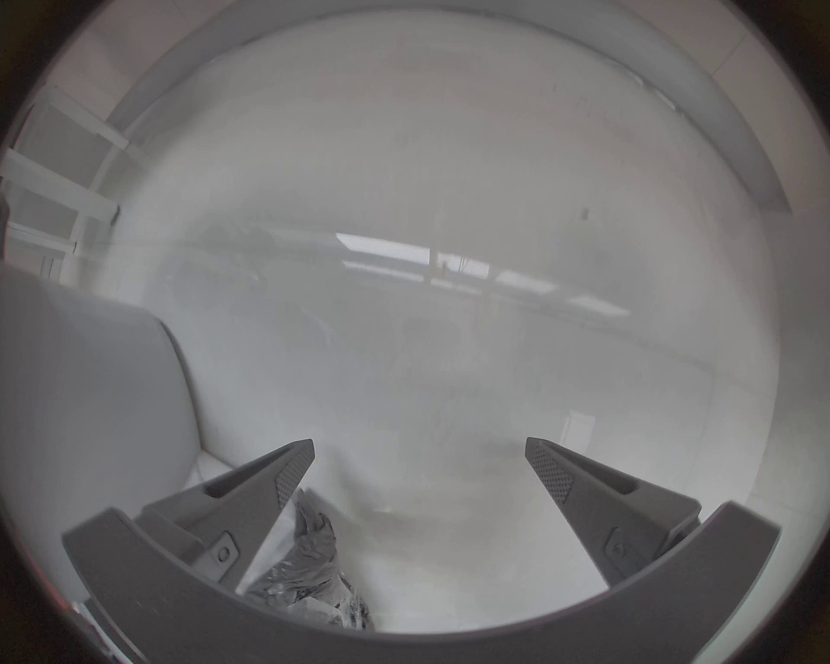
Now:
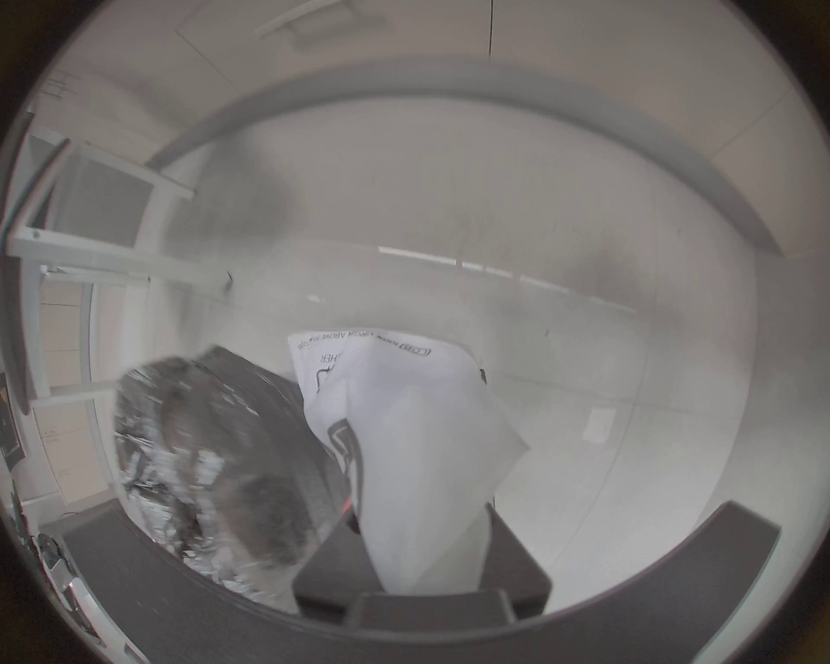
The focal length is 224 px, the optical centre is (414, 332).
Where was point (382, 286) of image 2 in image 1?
[262, 147]
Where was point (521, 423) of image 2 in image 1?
[559, 424]
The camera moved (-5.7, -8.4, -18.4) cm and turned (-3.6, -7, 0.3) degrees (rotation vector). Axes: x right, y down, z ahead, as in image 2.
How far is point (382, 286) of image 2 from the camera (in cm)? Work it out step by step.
In image 1: (262, 147)
Lens distortion: too large to triangulate
Estimated depth ≈ 30.7 cm
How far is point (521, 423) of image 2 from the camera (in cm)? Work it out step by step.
In image 1: (559, 424)
Lens distortion: too large to triangulate
Estimated depth ≈ 28.0 cm
